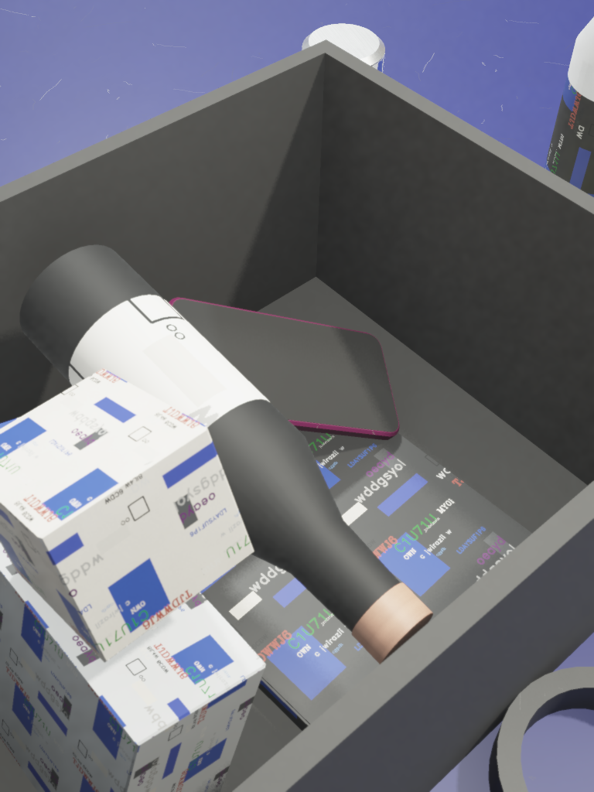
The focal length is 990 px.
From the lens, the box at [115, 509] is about 319 mm away.
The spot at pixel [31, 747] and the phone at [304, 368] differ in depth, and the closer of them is the spot at pixel [31, 747].
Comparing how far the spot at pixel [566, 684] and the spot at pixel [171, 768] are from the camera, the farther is the spot at pixel [566, 684].
